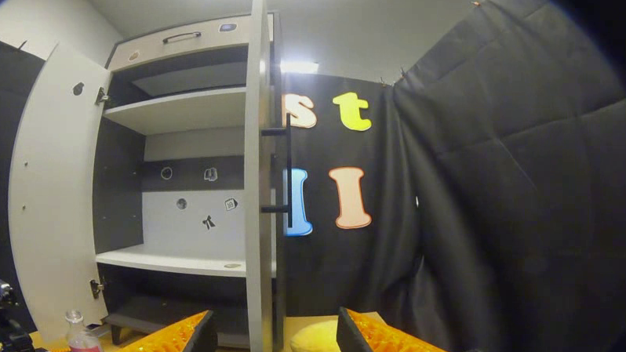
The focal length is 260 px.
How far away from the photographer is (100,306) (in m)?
0.413

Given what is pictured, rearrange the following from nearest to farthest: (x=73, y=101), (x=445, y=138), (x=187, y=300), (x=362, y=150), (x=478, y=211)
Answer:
(x=73, y=101) < (x=187, y=300) < (x=478, y=211) < (x=445, y=138) < (x=362, y=150)

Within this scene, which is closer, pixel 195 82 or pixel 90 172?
pixel 90 172

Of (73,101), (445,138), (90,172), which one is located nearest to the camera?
(73,101)

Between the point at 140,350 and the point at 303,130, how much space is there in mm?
1130

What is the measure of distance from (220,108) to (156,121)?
0.791 feet

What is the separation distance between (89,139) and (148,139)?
1.080ft

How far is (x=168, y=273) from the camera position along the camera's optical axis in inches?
27.46

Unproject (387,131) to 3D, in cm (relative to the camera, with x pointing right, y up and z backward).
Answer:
(38.3, 26.2, -122.6)

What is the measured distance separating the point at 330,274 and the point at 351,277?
98mm

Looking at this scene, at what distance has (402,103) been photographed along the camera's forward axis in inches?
49.07

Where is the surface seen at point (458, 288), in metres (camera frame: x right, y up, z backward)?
(0.584, -0.452, -0.762)

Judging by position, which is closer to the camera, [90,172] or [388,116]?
[90,172]

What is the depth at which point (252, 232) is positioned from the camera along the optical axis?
0.846ft

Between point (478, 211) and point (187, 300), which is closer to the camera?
point (187, 300)

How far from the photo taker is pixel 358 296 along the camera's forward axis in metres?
0.988

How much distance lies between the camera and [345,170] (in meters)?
1.125

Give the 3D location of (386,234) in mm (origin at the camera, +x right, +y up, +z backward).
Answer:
(332, -280, -1058)

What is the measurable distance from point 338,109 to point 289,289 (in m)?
0.991

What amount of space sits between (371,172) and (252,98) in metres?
0.940

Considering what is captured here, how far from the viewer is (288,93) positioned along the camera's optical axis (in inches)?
47.39

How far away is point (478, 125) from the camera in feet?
2.435

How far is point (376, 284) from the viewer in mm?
1007
